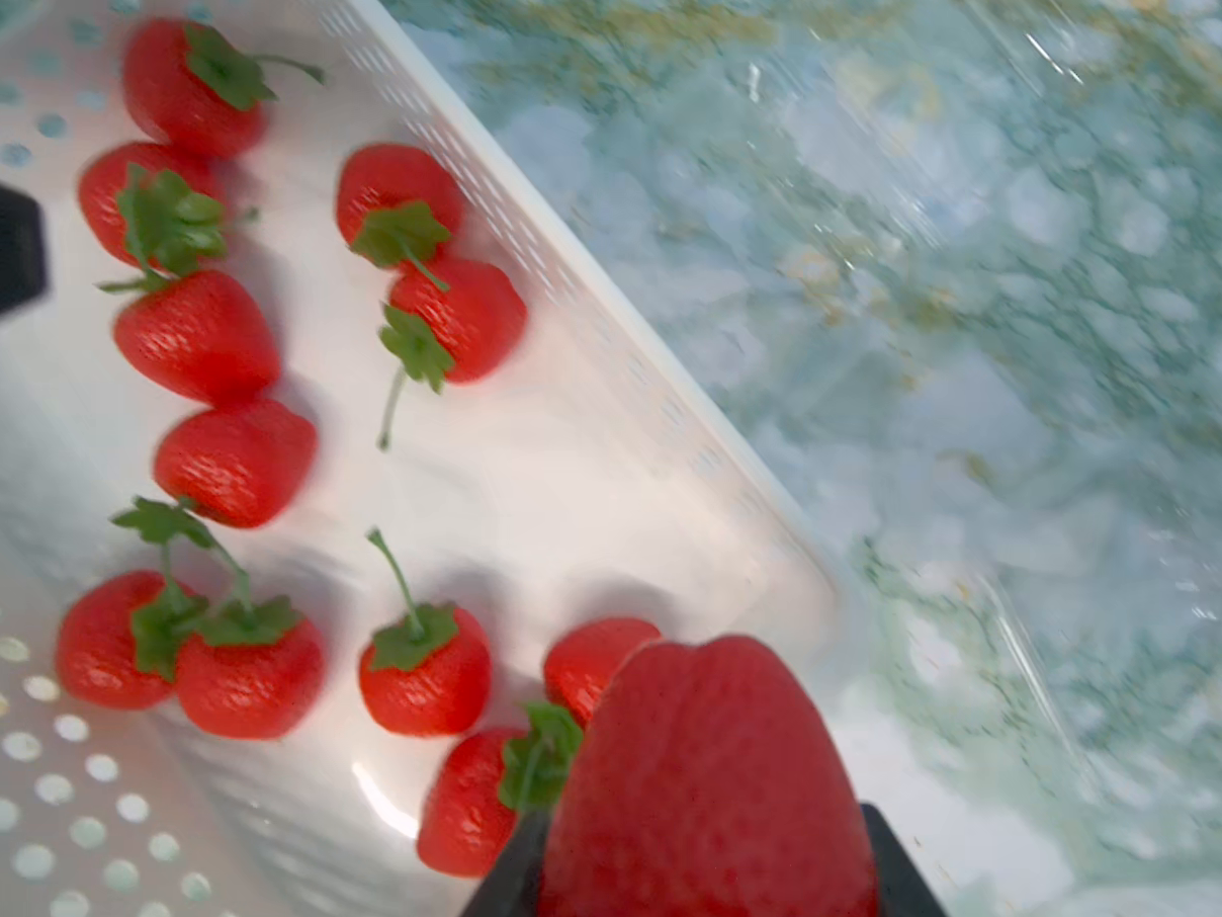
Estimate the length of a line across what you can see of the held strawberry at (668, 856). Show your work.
True span: about 3.8 cm
Endpoints: (545, 856), (873, 856)
Apparent span = 873 - 545 = 328 px
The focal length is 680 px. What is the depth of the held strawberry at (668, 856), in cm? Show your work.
Depth = focal length * true span / apparent span = 680 * 3.8 / 328 = 7.9 cm
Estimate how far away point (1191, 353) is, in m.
0.269
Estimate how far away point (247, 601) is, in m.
0.219
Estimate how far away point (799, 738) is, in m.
0.085
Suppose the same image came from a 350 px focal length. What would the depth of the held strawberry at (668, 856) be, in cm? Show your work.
Depth = focal length * true span / apparent span = 350 * 3.8 / 328 = 4.1 cm
